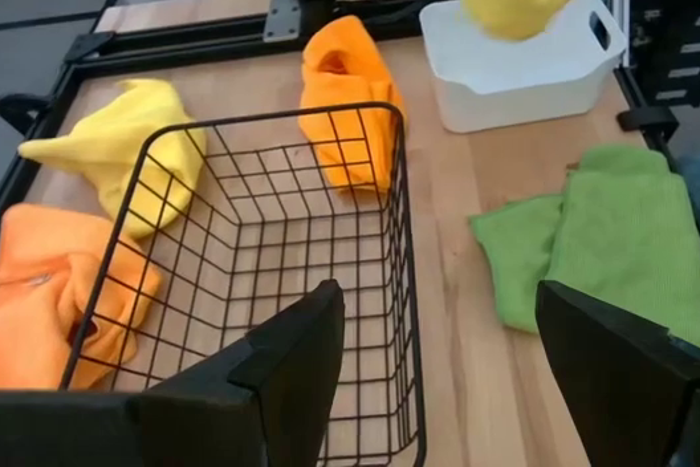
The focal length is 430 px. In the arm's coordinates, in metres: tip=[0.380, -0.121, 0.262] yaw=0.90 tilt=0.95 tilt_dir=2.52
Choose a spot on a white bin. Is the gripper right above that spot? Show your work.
White bin: at (557, 81)
Going straight down, the gripper lands at: (439, 452)
Gap right in the image ≈ 0.139 m
Gap up in the image ≈ 0.330 m
Image right, in the arm's axes = (cos(yaw), sin(yaw)) = (cos(0.90), sin(0.90)) = (0.622, 0.783)
Image up, in the arm's axes = (-sin(yaw), cos(yaw)) = (-0.783, 0.622)
Move = gap right × image right + gap up × image up = 0.139 × (0.622, 0.783) + 0.330 × (-0.783, 0.622) = (-0.172, 0.314) m
New position = tip + move = (0.380, -0.121) + (-0.172, 0.314) = (0.208, 0.193) m
Distance to move = √((-0.172)² + 0.314²) = 0.358 m
Lined up (within 0.02 m)? 0.358 ≥ 0.02, so no
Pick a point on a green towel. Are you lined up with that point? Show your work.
Green towel: at (603, 236)
Going straight down, the gripper lands at: (439, 452)
Gap right in the image ≈ 0.155 m
Gap up in the image ≈ 0.165 m
Image right, in the arm's axes = (cos(yaw), sin(yaw)) = (cos(0.90), sin(0.90)) = (0.622, 0.783)
Image up, in the arm's axes = (-sin(yaw), cos(yaw)) = (-0.783, 0.622)
Move = gap right × image right + gap up × image up = 0.155 × (0.622, 0.783) + 0.165 × (-0.783, 0.622) = (-0.033, 0.224) m
New position = tip + move = (0.380, -0.121) + (-0.033, 0.224) = (0.347, 0.103) m
Distance to move = √((-0.033)² + 0.224²) = 0.226 m
Lined up (within 0.02 m)? 0.226 ≥ 0.02, so no
